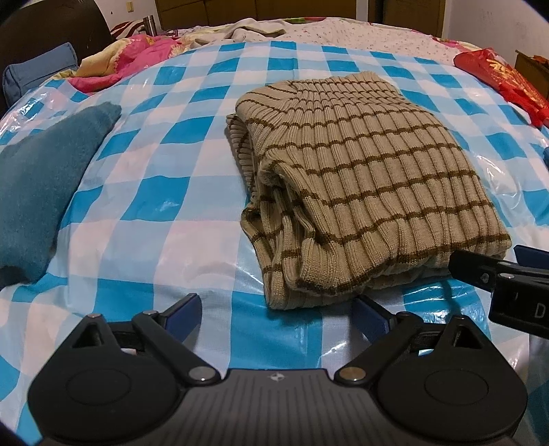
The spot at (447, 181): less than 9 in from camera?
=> yes
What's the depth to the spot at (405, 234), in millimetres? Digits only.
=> 129
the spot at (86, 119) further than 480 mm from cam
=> no
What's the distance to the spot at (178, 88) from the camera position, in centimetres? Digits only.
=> 36.1
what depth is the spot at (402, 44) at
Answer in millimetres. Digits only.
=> 539
